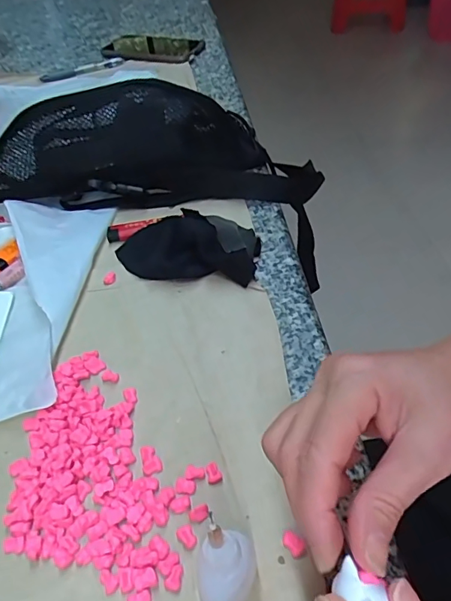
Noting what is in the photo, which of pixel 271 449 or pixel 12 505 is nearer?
pixel 271 449

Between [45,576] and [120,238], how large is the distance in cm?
28.8

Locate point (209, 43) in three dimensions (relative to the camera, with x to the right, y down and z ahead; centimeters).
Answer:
(-2.8, -43.6, 81.2)

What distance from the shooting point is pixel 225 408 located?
1.057 feet

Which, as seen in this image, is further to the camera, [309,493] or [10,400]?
[10,400]

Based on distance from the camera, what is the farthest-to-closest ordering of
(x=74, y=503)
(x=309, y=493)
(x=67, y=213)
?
(x=67, y=213), (x=74, y=503), (x=309, y=493)

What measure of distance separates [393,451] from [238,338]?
0.575 feet

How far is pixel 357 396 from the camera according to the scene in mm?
201

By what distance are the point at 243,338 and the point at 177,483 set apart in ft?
0.39

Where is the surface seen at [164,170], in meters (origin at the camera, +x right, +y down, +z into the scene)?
(-0.061, -0.129, 0.474)

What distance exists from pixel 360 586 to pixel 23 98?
79.6cm

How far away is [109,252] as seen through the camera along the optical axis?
1.465 ft

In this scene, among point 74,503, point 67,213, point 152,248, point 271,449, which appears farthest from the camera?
point 67,213

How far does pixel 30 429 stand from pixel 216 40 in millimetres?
741

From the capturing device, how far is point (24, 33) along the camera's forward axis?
956 millimetres

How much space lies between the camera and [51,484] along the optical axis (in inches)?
11.35

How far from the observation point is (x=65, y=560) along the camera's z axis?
263mm

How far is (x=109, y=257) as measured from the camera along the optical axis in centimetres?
44.1

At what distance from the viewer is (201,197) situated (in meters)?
0.49

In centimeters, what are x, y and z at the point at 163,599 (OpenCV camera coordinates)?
(-3.2, 15.5, 24.8)

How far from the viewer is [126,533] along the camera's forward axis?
268 millimetres

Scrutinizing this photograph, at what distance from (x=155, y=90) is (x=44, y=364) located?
0.29m
